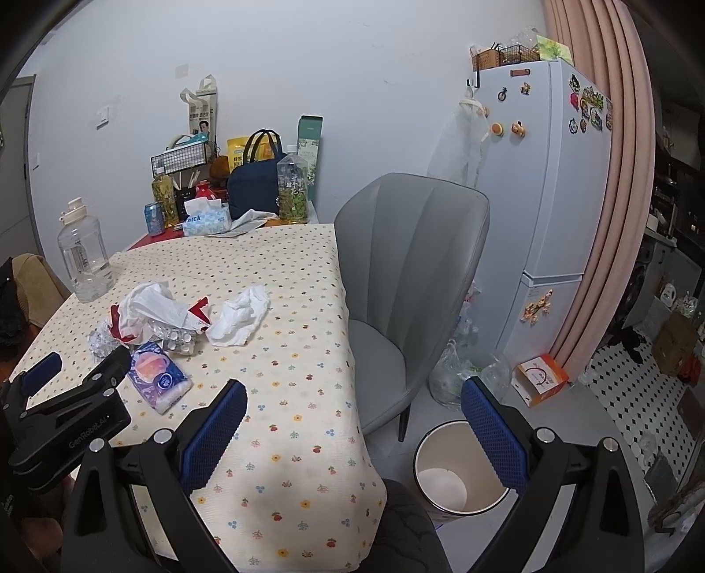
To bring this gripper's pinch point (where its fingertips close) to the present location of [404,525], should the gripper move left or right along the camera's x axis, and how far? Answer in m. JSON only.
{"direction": "right", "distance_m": 0.071}

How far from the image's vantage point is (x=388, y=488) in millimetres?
355

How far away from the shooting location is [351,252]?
0.79 m

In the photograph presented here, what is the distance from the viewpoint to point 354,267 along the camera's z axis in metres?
0.81

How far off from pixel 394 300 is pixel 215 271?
48.0 centimetres

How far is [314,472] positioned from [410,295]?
1.831 feet

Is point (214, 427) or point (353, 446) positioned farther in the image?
point (353, 446)

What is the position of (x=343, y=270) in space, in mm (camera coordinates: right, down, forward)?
(-28, -95, 816)

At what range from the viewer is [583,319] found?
94.7cm

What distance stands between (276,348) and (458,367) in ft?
2.91

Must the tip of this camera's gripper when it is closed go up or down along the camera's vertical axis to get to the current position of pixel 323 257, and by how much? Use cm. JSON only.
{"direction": "up", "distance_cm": 12.8}

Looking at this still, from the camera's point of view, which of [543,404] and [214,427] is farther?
[543,404]

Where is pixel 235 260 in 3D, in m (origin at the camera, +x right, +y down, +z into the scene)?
(-0.248, -0.088, 0.531)

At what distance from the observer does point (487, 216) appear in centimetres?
51.1

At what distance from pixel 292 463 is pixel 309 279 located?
0.32 m

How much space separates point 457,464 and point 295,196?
2.922 ft

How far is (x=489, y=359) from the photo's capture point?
3.064ft

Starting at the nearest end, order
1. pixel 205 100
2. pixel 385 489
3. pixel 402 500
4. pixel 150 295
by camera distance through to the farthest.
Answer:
1. pixel 385 489
2. pixel 150 295
3. pixel 402 500
4. pixel 205 100

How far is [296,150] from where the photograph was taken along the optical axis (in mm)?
660

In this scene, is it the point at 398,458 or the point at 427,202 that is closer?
the point at 427,202

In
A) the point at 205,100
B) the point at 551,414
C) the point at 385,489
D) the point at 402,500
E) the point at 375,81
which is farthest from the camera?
the point at 551,414

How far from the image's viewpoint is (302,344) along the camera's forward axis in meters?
0.33

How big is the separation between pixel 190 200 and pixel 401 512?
33.98 inches

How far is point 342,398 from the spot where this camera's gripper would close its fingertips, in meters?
0.15

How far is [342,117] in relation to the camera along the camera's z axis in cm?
93.7

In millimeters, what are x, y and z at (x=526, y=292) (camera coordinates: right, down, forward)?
(668, -37, 883)

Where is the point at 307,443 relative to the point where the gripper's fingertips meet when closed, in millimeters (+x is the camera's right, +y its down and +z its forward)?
(-41, 90, 87)
